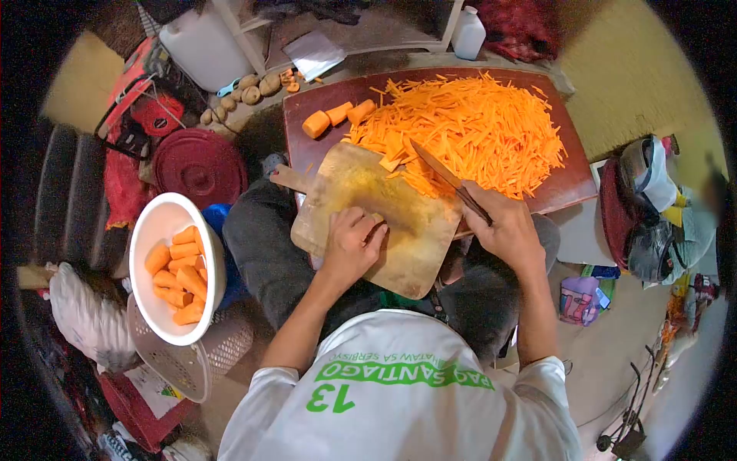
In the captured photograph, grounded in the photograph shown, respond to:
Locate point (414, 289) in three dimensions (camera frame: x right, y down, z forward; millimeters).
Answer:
(71, 92, 440)

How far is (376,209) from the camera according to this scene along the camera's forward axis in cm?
44.8

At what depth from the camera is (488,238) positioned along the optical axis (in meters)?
0.303

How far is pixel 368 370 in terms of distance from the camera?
10.42 inches

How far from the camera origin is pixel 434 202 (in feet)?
1.466

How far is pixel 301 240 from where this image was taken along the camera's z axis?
438 mm

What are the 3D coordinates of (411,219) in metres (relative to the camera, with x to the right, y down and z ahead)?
(0.066, -0.043, 0.451)

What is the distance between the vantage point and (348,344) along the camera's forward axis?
32.2 cm

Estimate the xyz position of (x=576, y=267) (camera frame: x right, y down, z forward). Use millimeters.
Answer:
(933, 119, 799)

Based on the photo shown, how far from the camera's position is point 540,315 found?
292 millimetres

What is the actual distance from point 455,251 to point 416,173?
19.3 cm

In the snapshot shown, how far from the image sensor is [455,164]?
408 millimetres

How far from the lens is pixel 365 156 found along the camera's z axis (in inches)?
17.57
